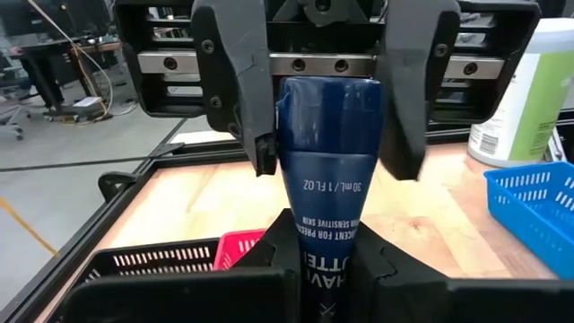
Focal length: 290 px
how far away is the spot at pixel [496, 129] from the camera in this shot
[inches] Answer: 18.2in
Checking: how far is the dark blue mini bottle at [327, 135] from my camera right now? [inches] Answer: 2.8in
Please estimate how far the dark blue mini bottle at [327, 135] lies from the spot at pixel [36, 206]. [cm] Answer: 296.2cm
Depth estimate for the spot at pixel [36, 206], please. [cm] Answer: 224.3cm
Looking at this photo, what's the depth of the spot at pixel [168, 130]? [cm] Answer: 334.9cm
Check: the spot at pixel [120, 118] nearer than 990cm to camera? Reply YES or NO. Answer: YES
